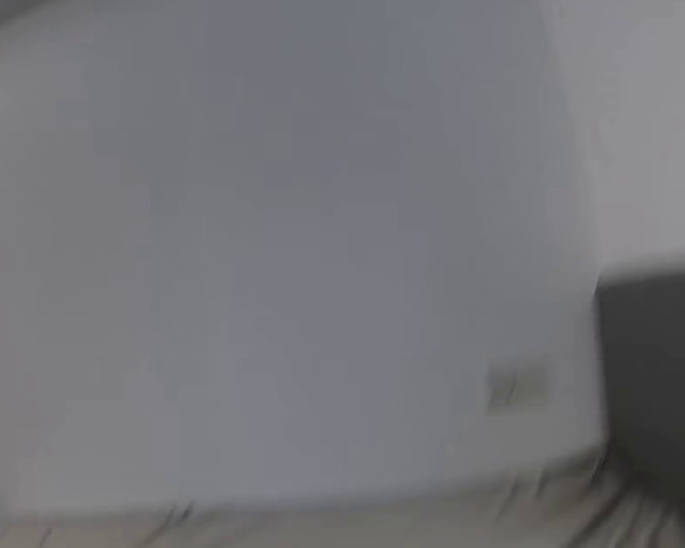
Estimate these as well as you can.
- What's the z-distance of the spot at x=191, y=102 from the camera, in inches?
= 57.8
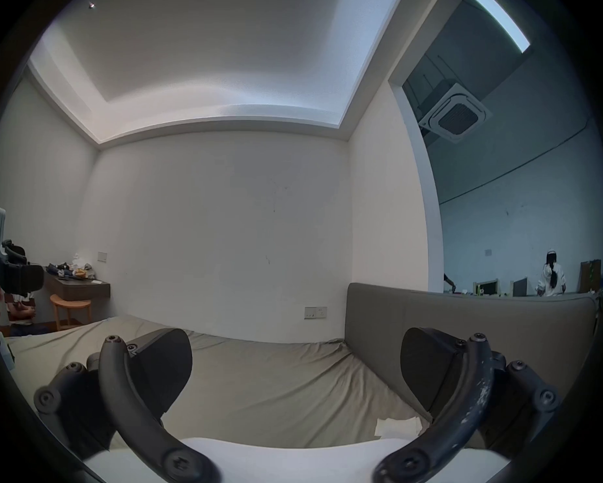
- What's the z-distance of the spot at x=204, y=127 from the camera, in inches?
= 56.7
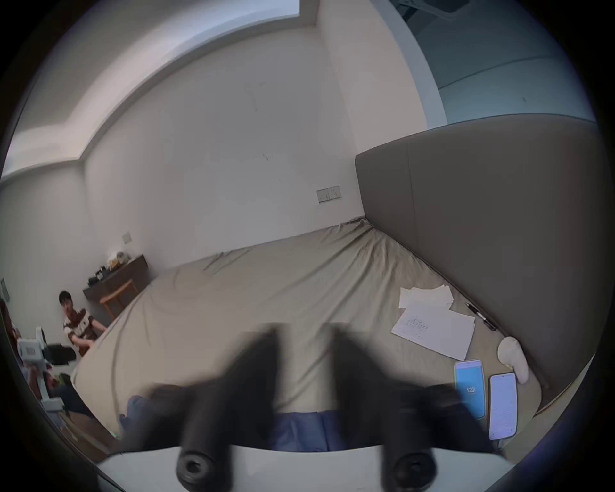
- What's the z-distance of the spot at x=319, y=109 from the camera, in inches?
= 43.1
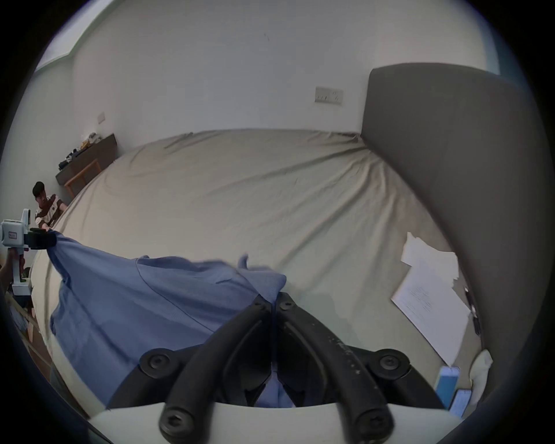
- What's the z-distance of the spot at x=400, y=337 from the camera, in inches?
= 6.6
